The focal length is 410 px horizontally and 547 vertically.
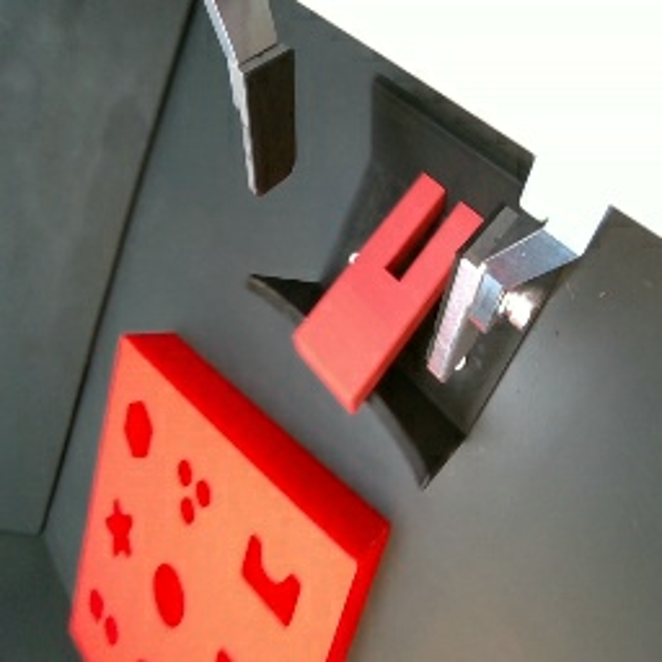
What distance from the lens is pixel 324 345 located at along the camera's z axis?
7.68 inches

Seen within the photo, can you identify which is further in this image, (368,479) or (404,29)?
(368,479)

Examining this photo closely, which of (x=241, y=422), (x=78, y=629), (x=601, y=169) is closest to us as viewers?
(x=601, y=169)

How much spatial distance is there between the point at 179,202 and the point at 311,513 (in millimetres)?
236

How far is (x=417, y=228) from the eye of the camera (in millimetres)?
214

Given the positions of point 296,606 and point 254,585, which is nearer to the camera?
point 296,606

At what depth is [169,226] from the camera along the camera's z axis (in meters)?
0.363

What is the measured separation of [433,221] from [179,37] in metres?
0.259

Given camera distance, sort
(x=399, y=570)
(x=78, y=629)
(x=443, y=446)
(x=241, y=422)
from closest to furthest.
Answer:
(x=443, y=446) → (x=399, y=570) → (x=241, y=422) → (x=78, y=629)

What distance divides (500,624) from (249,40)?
0.247m

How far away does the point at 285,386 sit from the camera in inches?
11.77

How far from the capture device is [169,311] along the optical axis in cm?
36.6

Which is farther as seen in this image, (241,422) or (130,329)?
(130,329)

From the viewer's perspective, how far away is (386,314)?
0.196 meters

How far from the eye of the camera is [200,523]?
0.278 metres

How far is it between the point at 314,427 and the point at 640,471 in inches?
7.25

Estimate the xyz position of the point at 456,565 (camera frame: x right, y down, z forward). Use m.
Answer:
(0.078, 0.102, 0.237)

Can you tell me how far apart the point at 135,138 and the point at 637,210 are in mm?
388

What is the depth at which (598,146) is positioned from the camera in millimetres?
63

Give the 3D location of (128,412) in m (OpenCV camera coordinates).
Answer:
(-0.156, 0.047, 0.321)

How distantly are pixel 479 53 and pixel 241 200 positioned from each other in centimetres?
26.6

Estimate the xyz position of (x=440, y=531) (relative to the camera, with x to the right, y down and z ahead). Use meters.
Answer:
(0.070, 0.089, 0.241)

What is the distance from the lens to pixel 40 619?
44.7 centimetres
